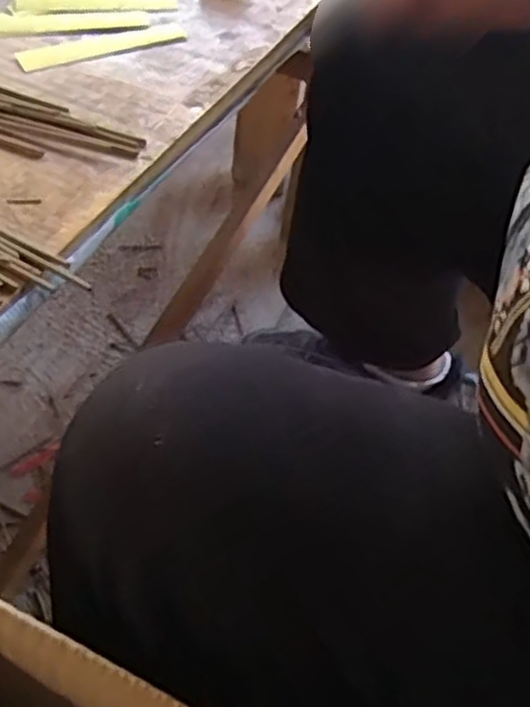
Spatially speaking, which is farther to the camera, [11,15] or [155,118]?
[11,15]

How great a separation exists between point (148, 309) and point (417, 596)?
66.1 centimetres

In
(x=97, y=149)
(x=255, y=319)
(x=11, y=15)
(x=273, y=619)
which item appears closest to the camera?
(x=273, y=619)

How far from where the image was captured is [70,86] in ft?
1.365

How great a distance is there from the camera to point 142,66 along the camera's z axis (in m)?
0.441

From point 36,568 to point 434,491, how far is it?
19.52 inches

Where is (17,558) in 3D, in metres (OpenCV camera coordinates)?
(-0.222, 0.181, 0.647)

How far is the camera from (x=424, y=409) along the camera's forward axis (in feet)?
0.991

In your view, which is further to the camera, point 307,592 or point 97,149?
point 97,149

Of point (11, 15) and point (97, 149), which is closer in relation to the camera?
point (97, 149)

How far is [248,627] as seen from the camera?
27.1 centimetres

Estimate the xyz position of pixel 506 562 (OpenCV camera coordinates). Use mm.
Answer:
(83, 72, 273)

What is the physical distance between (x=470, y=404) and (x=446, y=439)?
0.503 m

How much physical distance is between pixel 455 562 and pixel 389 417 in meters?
0.058

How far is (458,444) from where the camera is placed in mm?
291

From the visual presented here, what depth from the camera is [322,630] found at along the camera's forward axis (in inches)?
10.72

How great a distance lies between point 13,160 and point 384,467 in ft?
0.796

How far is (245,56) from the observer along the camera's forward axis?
46.1cm

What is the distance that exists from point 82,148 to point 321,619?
0.261 meters

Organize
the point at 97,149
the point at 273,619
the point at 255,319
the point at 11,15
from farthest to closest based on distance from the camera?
the point at 255,319 > the point at 11,15 > the point at 97,149 > the point at 273,619

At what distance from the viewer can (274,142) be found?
0.749 meters

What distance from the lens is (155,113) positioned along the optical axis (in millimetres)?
412

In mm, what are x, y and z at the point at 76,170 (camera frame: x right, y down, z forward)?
(-100, -97, 371)
